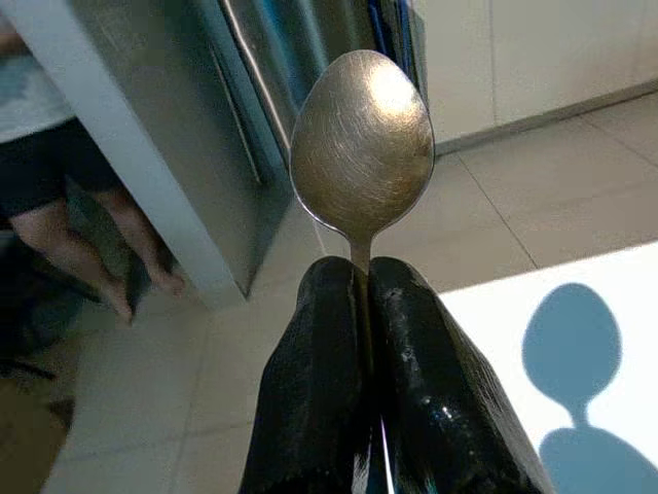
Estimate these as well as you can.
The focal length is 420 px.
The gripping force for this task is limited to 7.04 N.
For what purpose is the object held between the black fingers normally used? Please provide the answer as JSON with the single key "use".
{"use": "eating, stirring or serving food"}
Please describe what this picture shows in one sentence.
A gripper with two black fingers holds a metal spoon upright above a tiled floor, while a barefoot person in dark shorts is partly visible at the left.
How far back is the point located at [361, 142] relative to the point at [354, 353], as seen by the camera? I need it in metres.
Estimated 0.054 m.
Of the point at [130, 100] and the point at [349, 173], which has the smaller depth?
That would be the point at [349, 173].
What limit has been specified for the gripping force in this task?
The gripping force is limited to 7.04 N.
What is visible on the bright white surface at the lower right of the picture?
A bluish-grey shadow
